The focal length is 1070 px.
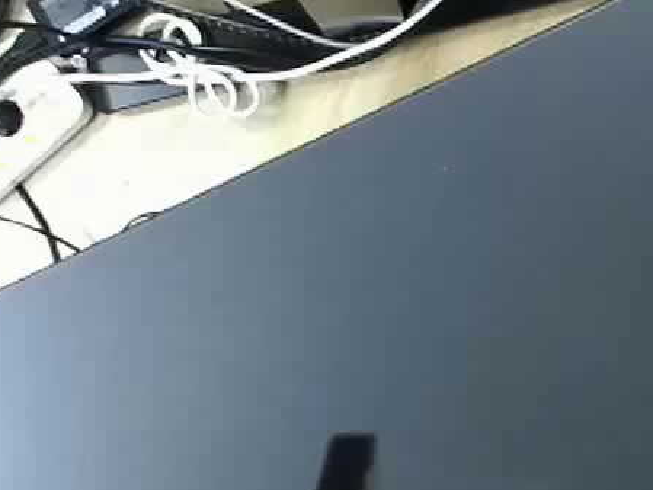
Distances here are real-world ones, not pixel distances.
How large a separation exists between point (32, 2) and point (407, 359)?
3.713 ft

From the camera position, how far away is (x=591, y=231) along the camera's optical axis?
420 mm

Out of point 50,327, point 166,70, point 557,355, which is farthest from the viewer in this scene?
point 166,70

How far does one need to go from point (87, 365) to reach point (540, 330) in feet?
0.604

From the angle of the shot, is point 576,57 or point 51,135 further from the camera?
point 51,135

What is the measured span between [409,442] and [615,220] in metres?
0.123

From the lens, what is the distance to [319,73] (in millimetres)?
1397

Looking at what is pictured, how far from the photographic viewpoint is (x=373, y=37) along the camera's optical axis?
1371mm

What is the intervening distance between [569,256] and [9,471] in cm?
24.5

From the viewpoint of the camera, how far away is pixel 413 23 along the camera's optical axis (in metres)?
1.354

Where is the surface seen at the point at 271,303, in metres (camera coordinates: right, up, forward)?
(-0.022, -0.024, 0.437)

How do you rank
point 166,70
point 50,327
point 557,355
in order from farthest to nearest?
1. point 166,70
2. point 50,327
3. point 557,355

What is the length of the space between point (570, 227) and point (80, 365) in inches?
8.12

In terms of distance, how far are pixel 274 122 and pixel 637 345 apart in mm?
1038

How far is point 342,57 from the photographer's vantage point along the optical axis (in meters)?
1.346

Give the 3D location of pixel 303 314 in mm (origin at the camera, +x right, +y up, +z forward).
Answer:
(-9, -29, 435)

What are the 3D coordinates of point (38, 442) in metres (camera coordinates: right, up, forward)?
(-0.117, -0.082, 0.451)

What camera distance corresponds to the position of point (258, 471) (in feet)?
1.441

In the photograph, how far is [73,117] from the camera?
1.441 m

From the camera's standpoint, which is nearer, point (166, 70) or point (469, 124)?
point (469, 124)

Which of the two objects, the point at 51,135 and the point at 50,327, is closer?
the point at 50,327

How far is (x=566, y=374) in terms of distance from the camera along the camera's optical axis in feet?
1.382

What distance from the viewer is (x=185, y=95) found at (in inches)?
56.30
